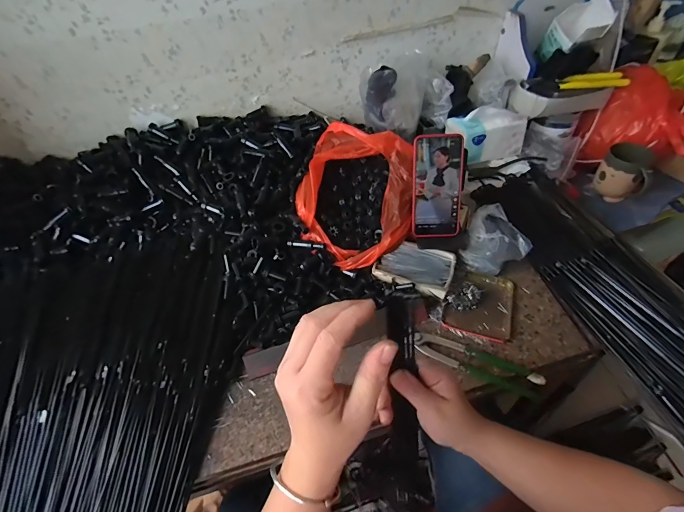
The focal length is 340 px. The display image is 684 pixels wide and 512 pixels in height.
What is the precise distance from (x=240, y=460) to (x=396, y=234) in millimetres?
394

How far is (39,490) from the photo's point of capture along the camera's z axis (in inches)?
15.49

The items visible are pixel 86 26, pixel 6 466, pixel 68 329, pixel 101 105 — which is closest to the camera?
pixel 6 466

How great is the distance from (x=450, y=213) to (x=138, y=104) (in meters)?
0.66

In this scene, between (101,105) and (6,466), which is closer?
(6,466)

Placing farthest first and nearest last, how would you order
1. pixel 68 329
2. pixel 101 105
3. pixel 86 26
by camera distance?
pixel 101 105 → pixel 86 26 → pixel 68 329

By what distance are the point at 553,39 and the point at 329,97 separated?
0.51m

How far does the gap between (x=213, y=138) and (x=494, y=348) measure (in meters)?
0.67

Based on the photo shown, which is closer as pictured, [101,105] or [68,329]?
[68,329]

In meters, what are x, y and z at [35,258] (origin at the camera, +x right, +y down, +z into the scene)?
(-0.520, 0.004, 0.584)

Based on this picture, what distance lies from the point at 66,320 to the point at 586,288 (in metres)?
0.79

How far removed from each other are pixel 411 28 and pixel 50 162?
2.687 feet

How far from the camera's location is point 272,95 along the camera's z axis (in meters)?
0.76

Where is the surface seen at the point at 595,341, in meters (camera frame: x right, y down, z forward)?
(0.372, 0.126, 0.504)

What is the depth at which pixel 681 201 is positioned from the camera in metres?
0.89

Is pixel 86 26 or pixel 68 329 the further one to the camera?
pixel 86 26

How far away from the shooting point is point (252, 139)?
27.86 inches

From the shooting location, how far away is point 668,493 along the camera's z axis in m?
0.29

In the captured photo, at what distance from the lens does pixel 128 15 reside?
60.2cm

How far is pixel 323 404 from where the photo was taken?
218 millimetres

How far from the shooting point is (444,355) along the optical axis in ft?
1.67

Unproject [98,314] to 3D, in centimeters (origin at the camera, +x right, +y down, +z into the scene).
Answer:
(-37.4, 8.9, 52.7)

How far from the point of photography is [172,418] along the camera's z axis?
44.6 centimetres
